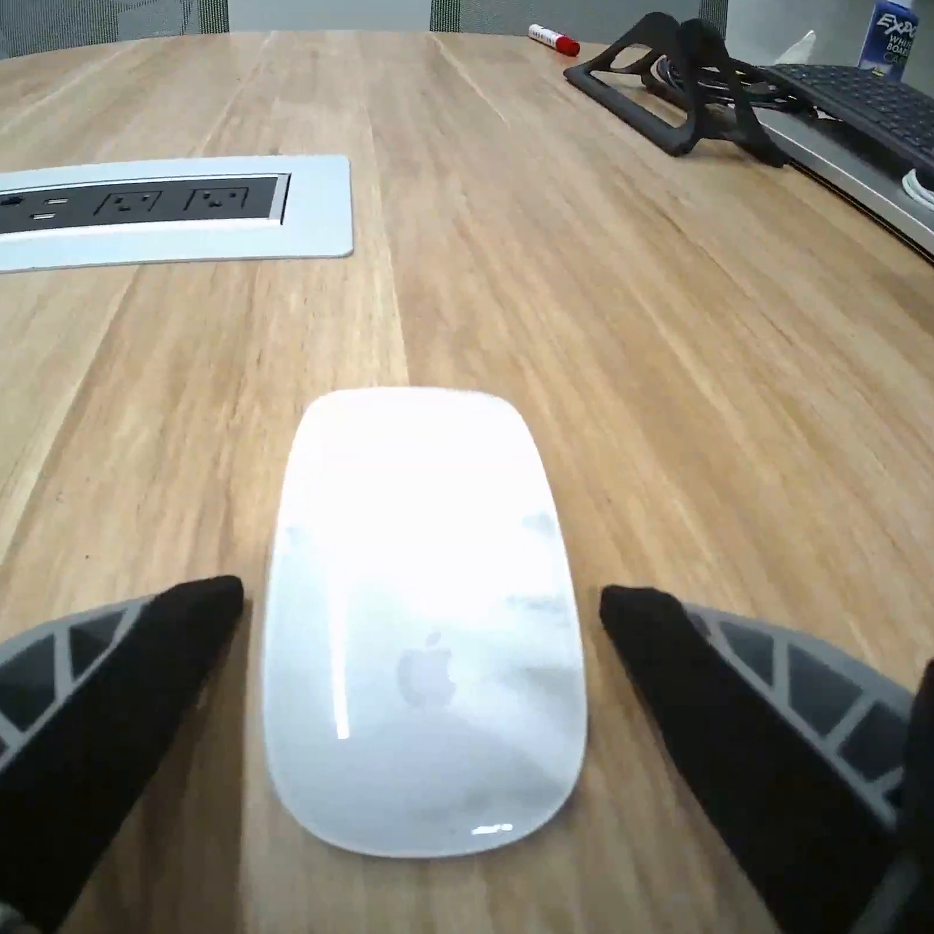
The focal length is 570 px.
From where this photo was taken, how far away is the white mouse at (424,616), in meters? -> 0.101 meters
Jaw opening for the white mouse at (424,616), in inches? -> 2.3 inches
